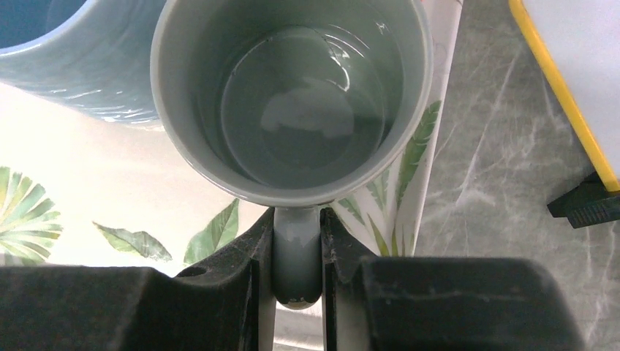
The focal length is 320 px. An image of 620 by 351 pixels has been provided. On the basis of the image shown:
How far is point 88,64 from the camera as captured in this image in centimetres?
11.4

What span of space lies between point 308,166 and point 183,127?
0.055 metres

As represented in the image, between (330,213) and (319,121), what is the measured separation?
0.042m

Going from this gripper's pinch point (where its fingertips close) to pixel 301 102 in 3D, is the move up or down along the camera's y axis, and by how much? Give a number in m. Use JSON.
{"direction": "up", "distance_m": 0.051}

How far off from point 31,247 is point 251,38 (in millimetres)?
183

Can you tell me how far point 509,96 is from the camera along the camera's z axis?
192 mm

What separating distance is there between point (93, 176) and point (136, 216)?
0.115ft

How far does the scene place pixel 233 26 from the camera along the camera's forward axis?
12.3 centimetres

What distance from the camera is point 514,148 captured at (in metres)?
0.191

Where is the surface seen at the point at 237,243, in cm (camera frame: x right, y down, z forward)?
(-2.4, 2.1, 9.7)

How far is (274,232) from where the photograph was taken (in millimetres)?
115

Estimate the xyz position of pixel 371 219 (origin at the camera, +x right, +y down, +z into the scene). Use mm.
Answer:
(33, 27, 187)

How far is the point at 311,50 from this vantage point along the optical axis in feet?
0.455

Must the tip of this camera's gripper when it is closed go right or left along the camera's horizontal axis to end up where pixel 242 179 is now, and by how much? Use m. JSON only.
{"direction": "left", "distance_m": 0.018}

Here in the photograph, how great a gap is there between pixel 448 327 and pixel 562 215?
0.649 feet

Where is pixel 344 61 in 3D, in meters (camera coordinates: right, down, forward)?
(0.013, -0.049, 0.138)

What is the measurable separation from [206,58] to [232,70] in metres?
0.017

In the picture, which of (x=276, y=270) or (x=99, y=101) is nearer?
(x=276, y=270)

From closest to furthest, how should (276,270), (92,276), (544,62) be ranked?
(92,276)
(276,270)
(544,62)

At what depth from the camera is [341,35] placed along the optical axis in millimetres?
134

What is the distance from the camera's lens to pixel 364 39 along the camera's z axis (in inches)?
5.10

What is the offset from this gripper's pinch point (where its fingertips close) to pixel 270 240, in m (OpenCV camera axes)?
(-0.010, 0.005, -0.039)

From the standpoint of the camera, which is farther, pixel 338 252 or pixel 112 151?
pixel 112 151

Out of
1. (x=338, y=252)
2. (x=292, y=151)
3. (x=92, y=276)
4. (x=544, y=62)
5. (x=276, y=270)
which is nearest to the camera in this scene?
(x=92, y=276)

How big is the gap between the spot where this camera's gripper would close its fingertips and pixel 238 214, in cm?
5.4

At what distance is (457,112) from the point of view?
192mm

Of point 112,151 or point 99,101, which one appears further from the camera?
point 112,151
